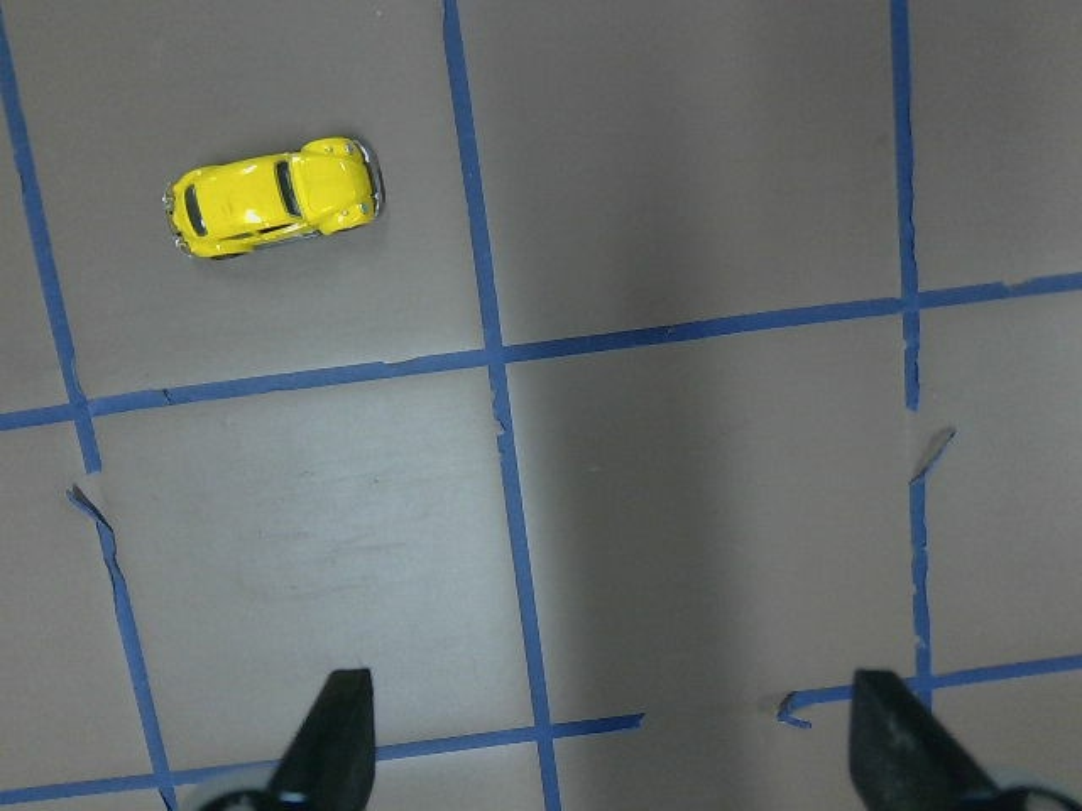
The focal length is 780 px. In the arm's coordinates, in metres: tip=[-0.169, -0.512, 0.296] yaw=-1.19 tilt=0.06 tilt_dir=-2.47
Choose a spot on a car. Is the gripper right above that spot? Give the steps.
Car: at (230, 210)
Spot straight below the gripper: (557, 420)
Error right in the picture ≈ -0.169 m
Error up in the picture ≈ 0.118 m
Picture right, in the arm's axes = (cos(yaw), sin(yaw)) = (cos(-1.19), sin(-1.19)) = (0.372, -0.928)
Picture up, in the arm's axes = (-sin(yaw), cos(yaw)) = (0.928, 0.372)
Move = error right × picture right + error up × picture up = -0.169 × (0.372, -0.928) + 0.118 × (0.928, 0.372) = (0.047, 0.201) m
New position = tip + move = (-0.169, -0.512) + (0.047, 0.201) = (-0.122, -0.311) m
Distance to move = √(0.047² + 0.201²) = 0.206 m
Lined up (within 0.02 m)? 0.206 ≥ 0.02, so no
